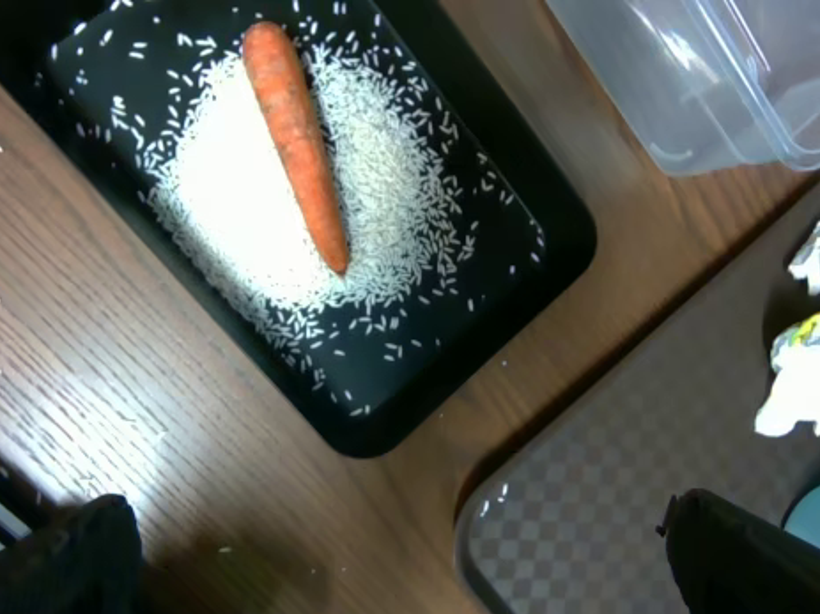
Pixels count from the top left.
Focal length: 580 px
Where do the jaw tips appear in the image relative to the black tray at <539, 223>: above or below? below
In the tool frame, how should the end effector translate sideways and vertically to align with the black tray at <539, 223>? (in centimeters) 8.3 right, 2.7 down
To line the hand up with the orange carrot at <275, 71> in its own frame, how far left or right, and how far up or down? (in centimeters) 6.1 left, 5.8 up
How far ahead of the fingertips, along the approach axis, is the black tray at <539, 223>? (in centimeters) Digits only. 26.4
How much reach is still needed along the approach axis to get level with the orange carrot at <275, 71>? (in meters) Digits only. 0.235
